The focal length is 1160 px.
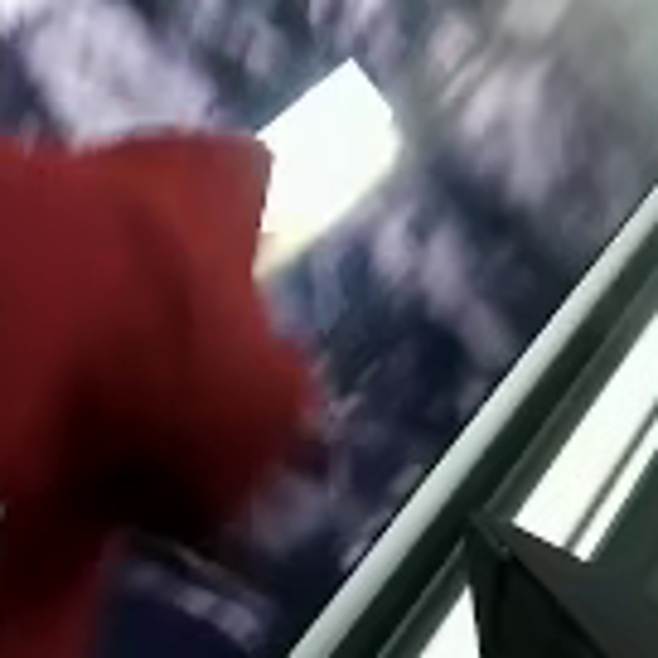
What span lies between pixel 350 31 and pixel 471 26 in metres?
0.078

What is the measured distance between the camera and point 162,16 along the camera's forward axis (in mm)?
449

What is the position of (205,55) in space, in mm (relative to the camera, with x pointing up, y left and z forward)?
(108, 49, 458)

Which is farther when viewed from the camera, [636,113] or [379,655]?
[636,113]

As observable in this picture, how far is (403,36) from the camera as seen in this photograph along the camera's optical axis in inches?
20.91

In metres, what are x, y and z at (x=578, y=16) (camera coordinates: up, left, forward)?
(0.160, -0.127, 0.612)

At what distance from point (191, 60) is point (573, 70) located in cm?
23.0

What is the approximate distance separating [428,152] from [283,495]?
17.7 centimetres

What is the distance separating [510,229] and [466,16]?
10.5 centimetres

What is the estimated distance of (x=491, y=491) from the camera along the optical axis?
19.31 inches

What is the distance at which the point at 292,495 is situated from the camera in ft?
1.418

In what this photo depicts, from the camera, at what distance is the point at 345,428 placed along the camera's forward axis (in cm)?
45.4

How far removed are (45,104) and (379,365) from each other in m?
0.167

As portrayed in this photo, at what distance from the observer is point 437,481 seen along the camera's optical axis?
0.475m

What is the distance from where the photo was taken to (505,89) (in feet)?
1.851

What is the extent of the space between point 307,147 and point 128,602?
0.201 meters

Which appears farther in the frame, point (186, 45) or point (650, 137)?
point (650, 137)

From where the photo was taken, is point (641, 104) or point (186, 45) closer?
point (186, 45)

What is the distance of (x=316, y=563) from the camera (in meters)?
0.431

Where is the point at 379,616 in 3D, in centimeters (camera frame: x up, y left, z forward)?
(-10.8, -1.9, 43.9)

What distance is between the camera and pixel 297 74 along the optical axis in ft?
1.592
